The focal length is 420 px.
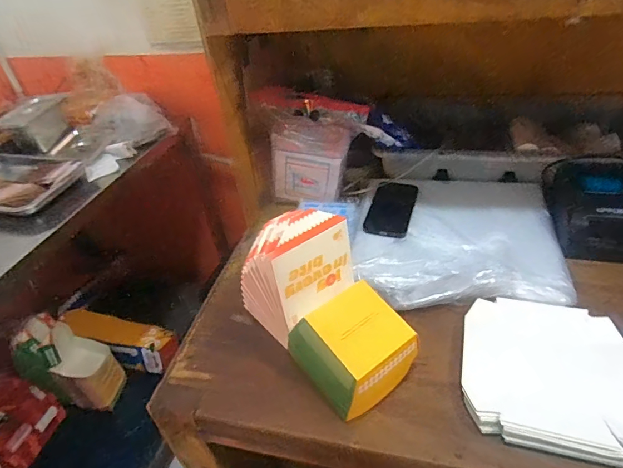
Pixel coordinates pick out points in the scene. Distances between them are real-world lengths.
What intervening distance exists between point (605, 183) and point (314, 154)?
1.491ft

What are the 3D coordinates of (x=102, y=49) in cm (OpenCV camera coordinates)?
(-54.6, -48.1, 109.8)

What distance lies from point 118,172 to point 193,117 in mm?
351

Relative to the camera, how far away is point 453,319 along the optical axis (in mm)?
555

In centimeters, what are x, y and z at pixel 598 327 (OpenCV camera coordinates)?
(35.1, 11.4, 51.4)

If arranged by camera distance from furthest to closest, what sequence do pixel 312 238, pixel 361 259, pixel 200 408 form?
pixel 361 259, pixel 200 408, pixel 312 238

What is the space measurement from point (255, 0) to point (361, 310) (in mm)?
399

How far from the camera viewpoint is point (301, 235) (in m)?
0.459

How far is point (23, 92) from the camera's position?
47.18 inches

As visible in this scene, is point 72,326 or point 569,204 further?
point 72,326

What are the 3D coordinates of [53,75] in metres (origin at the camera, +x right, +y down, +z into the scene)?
(-0.702, -0.431, 1.144)

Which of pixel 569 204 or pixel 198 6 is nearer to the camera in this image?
pixel 198 6

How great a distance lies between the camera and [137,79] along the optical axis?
1.147 m

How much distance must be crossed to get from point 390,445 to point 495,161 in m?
0.513

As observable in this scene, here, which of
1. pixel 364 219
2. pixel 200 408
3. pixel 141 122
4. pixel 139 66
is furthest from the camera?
pixel 139 66

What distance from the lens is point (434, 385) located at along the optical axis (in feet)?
1.639

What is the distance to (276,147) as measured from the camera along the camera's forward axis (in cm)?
70.0

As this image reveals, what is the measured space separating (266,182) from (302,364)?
0.381 metres

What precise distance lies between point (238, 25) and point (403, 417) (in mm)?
525

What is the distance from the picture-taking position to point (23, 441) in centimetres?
113.3

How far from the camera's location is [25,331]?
41.04 inches

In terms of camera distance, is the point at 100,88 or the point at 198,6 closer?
the point at 198,6

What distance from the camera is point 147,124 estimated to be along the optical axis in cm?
102.9
